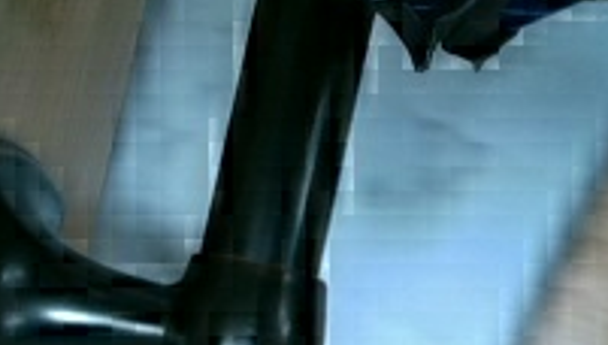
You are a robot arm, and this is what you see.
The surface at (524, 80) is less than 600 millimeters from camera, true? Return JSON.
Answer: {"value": true}
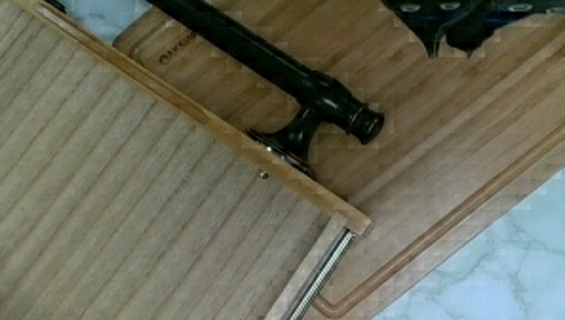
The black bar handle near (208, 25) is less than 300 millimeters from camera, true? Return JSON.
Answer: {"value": false}
